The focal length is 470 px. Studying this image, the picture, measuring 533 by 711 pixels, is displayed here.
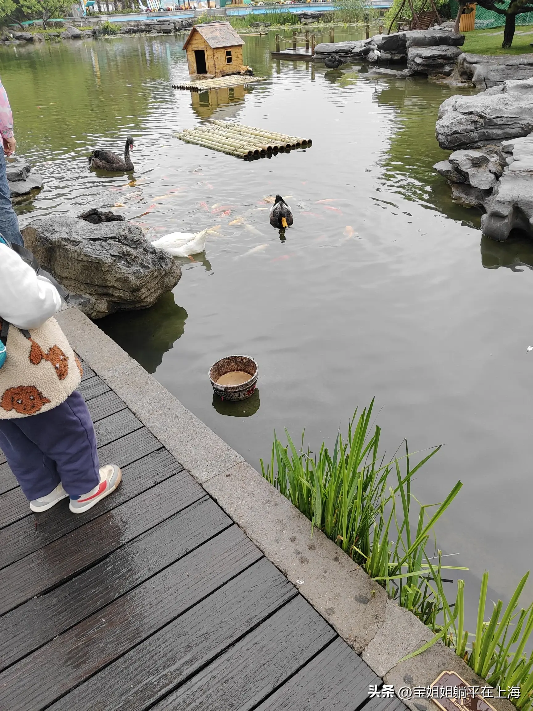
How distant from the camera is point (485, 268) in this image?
6164mm

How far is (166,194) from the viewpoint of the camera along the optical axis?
905cm

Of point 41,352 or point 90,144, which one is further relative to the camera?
point 90,144

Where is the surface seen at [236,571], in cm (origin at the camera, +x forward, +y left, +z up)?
(220, 14, -100)

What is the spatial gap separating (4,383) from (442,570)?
258 cm

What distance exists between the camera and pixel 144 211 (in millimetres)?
8305

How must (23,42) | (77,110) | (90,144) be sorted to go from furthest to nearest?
1. (23,42)
2. (77,110)
3. (90,144)

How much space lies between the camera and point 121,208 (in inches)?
333

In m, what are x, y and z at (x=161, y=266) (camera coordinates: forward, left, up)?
(5.32, 1.17, 0.99)

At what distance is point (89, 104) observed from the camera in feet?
55.5

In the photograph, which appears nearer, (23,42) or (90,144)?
(90,144)

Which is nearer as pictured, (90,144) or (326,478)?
(326,478)

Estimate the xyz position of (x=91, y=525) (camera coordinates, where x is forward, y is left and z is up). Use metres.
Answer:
(2.44, 0.90, -0.88)

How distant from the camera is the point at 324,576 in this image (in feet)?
7.04

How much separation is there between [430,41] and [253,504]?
78.2ft

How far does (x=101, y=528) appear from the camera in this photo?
2.42 meters

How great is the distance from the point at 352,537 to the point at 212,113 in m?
16.2

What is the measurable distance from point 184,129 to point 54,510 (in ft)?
43.4

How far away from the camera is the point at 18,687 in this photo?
1816 millimetres

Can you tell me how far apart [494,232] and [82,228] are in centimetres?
551

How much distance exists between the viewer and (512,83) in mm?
10781

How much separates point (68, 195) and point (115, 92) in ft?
40.3

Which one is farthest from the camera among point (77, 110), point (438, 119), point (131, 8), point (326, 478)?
point (131, 8)
